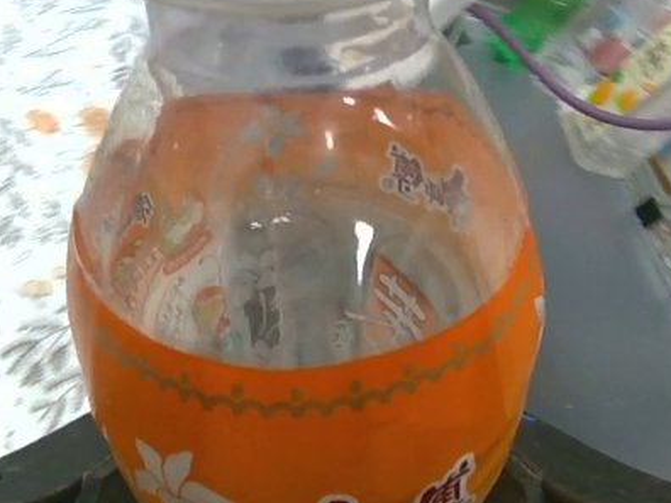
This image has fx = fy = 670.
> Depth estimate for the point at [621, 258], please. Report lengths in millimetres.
Estimated at 683 mm.
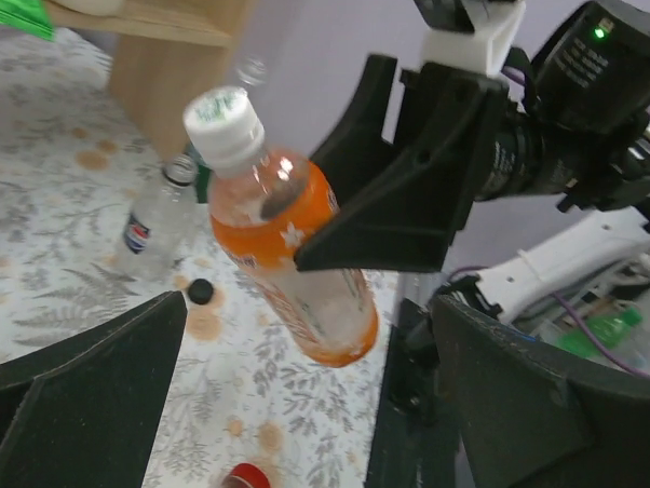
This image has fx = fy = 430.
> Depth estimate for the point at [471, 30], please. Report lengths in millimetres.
Estimated at 221 mm.
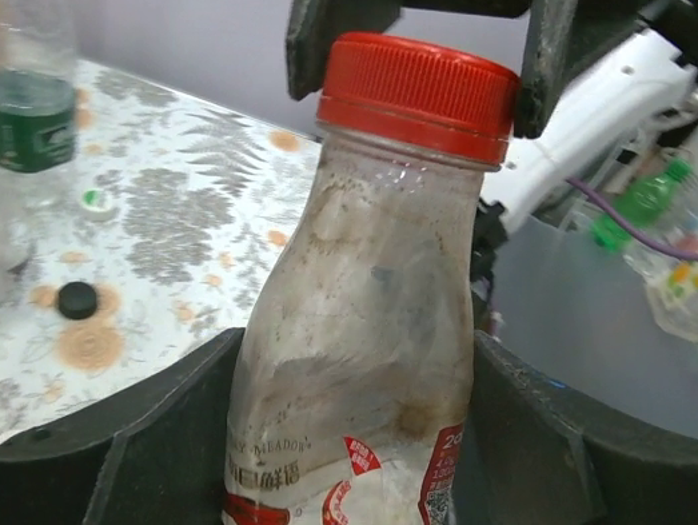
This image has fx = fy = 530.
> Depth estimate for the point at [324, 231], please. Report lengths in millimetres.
Estimated at 104 mm.
